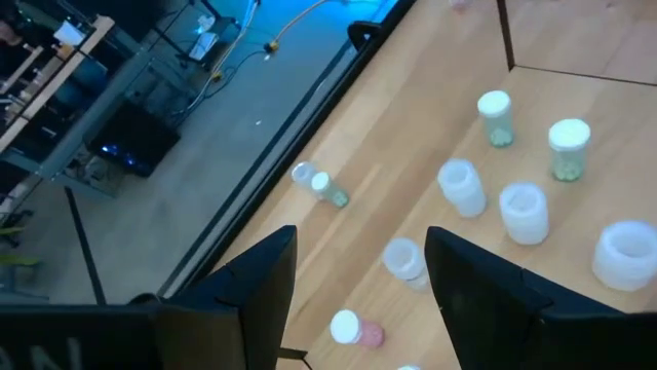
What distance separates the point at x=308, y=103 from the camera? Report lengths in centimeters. 210.2
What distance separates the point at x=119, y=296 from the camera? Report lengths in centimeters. 219.1
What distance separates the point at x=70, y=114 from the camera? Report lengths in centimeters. 270.8
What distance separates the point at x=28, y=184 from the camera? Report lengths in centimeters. 330.1
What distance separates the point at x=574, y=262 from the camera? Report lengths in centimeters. 26.9
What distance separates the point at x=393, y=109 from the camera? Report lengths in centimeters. 51.1
